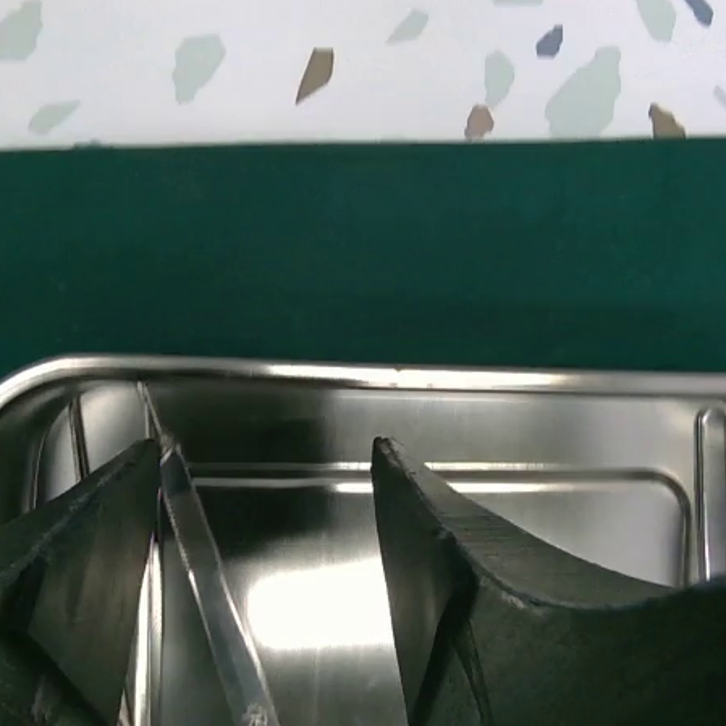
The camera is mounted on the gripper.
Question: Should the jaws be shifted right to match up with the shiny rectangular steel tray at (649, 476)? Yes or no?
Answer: yes

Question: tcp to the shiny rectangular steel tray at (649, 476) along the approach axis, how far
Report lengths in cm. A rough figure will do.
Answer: 2

